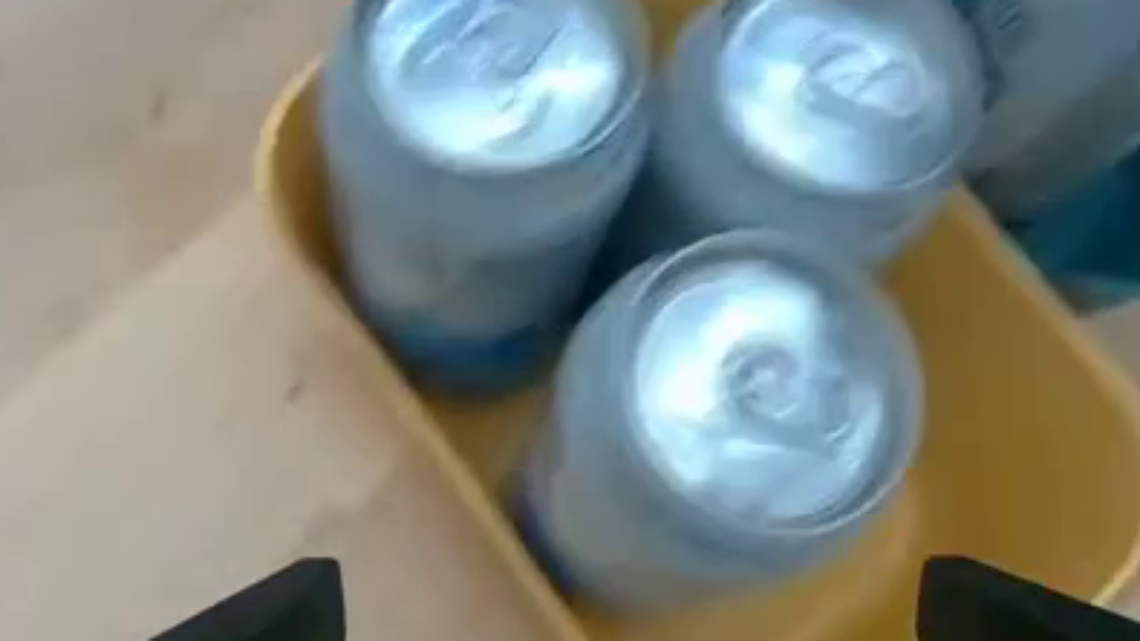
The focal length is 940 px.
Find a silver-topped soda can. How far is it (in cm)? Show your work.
Location: (720, 451)
Endpoints: (562, 368), (883, 498)
Size in the image = sqrt((883 - 562)**2 + (498 - 368)**2) = 346 px
Real size ~ 5.9 cm
Depth = focal length * real size / size in the image = 940 * 5.9 / 346 = 16.0 cm
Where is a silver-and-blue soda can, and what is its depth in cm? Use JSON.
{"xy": [815, 90], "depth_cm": 17.8}
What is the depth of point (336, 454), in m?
0.269
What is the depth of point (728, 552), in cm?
15.8
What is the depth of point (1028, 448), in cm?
24.6
